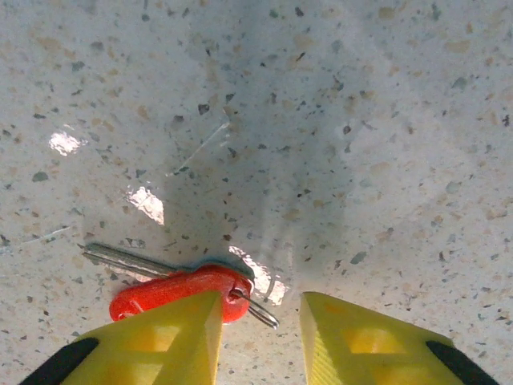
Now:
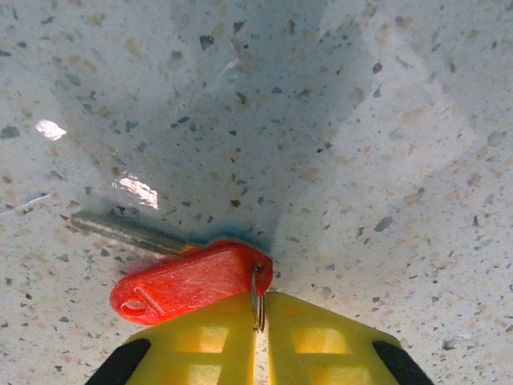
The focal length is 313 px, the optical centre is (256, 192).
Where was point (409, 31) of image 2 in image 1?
[371, 102]
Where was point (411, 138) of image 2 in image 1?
[379, 186]
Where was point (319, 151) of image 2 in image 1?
[299, 195]
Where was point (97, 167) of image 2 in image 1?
[110, 205]
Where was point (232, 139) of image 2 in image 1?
[225, 185]
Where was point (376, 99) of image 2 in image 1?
[347, 154]
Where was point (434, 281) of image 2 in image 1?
[408, 309]
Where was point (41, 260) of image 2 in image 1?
[59, 281]
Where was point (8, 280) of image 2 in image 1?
[29, 298]
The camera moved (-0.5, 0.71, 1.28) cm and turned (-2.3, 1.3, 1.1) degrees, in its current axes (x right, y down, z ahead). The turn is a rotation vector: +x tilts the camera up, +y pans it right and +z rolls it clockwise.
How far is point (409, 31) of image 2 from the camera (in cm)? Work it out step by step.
Same point in image 1: (371, 102)
Lens distortion: small
Corrected for the turn = (371, 102) rotated by (2.3, -1.3, -1.1) degrees = (363, 87)
Shift in y = 87 - 31 = 56 px
Pixels from centre = 87 - 192 = -105 px
Depth = (focal length · move down - pixels from centre · move ahead) / shift = (313 · 0.71 - (-105) · 1.28) / 56 = (222.23 - (-134.4)) / 56 = 356.63 / 56 = 6.4 cm
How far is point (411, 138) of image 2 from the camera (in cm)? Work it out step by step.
Same point in image 1: (379, 186)
Lens distortion: small
Corrected for the turn = (379, 186) rotated by (2.3, -1.3, -1.1) degrees = (371, 171)
Shift in x = 371 - 411 = -40 px
Pixels from centre = 371 - 256 = 115 px
Depth = (focal length · move right - pixels from centre · move ahead) / shift = (313 · (-0.5) - 115 · 1.28) / (-40) = (-156.5 - 147.2) / (-40) = -303.7 / (-40) = 7.6 cm
